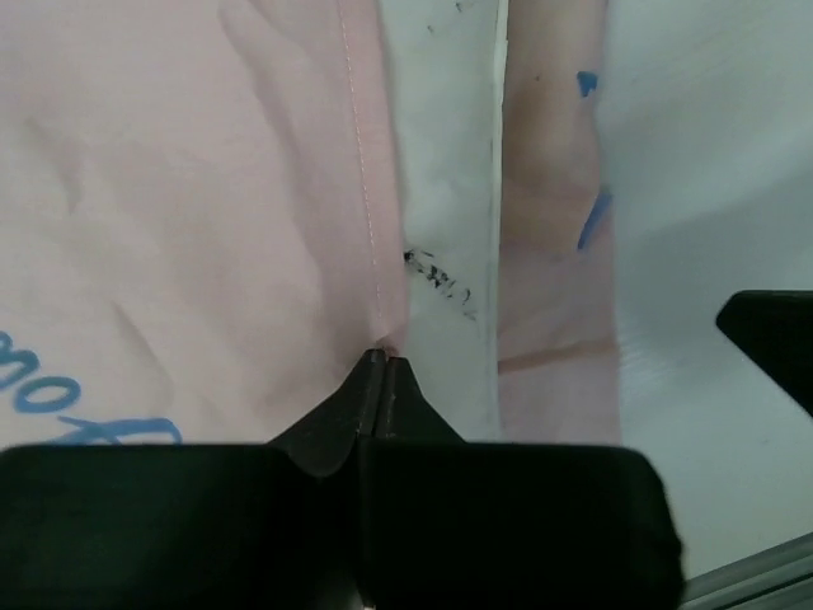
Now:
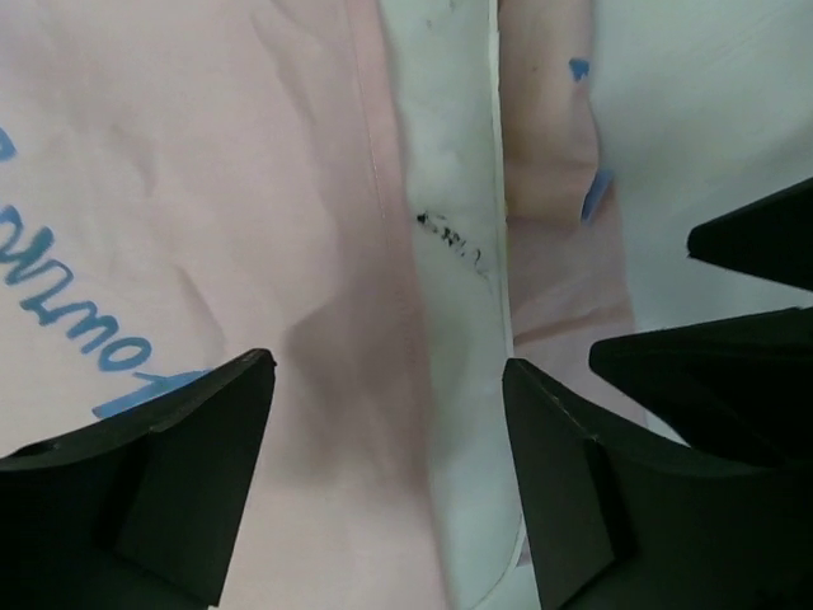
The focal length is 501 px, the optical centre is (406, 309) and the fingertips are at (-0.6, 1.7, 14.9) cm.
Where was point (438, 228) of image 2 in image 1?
[424, 266]
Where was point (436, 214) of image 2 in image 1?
[423, 250]
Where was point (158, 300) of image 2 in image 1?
[87, 336]
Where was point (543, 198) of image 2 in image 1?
[536, 223]
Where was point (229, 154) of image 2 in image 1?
[176, 167]
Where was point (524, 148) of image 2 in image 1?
[519, 165]
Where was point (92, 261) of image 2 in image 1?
[5, 285]
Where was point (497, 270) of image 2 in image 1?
[486, 311]
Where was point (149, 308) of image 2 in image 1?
[76, 344]
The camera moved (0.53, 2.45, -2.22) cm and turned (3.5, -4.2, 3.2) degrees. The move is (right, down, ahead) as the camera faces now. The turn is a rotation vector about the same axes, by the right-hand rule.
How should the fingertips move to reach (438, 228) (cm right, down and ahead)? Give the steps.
Match in image 1: (424, 266)
Lens distortion: small
Corrected for the turn = (424, 266) rotated by (-3.5, 4.2, -3.2) degrees = (459, 295)
Shift in y = 295 - 228 = 67 px
Pixels from centre = 295 - 309 = -14 px
Depth = (focal length * move down - pixels from centre * move ahead) / shift = (501 * 2.45 - (-14) * (-2.22)) / 67 = (1227.45 - 31.08) / 67 = 1196.37 / 67 = 17.9 cm
Right of the camera = (x - centre x) * depth / focal length = (438 - 406) * 17.9 / 501 = 1.1 cm
Down from the camera = (y - centre y) * depth / focal length = (228 - 309) * 17.9 / 501 = -2.9 cm
Offset = (right, down, depth) - fingertips = (1.1, -2.9, 17.9) - (-0.6, 1.7, 14.9) = (1.7, -4.6, 3.0) cm
Would closing now pinch that exact spot? no
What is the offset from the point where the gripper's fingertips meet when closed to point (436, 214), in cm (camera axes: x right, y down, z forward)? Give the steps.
Match in image 1: (423, 250)
Lens distortion: small
Corrected for the turn = (423, 250) rotated by (-3.5, 4.2, -3.2) degrees = (457, 279)
Shift in y = 279 - 214 = 65 px
Pixels from centre = 279 - 309 = -30 px
Depth = (focal length * move down - pixels from centre * move ahead) / shift = (501 * 2.45 - (-30) * (-2.22)) / 65 = (1227.45 - 66.6) / 65 = 1160.85 / 65 = 17.9 cm
Right of the camera = (x - centre x) * depth / focal length = (436 - 406) * 17.9 / 501 = 1.1 cm
Down from the camera = (y - centre y) * depth / focal length = (214 - 309) * 17.9 / 501 = -3.4 cm
Offset = (right, down, depth) - fingertips = (1.1, -3.4, 17.9) - (-0.6, 1.7, 14.9) = (1.7, -5.1, 3.0) cm
Would closing now pinch that exact spot? no
